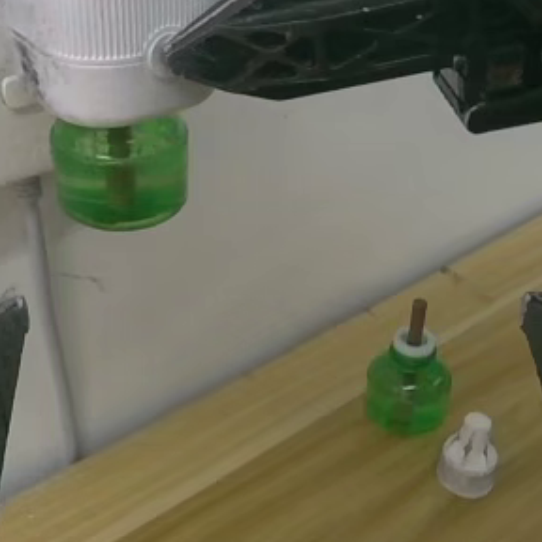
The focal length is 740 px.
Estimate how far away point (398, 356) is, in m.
0.396
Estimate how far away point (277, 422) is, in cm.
41.3
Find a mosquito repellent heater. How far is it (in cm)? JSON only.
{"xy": [106, 12], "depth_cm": 18.4}
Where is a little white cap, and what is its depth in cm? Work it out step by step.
Location: (467, 456)
Endpoints: (467, 414), (467, 497)
Span in the image = 497 - 414 = 83 px
Actual span ~ 4.0 cm
Depth = focal length * actual span / span in the image = 740 * 4.0 / 83 = 35.7 cm
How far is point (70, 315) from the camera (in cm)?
35.4
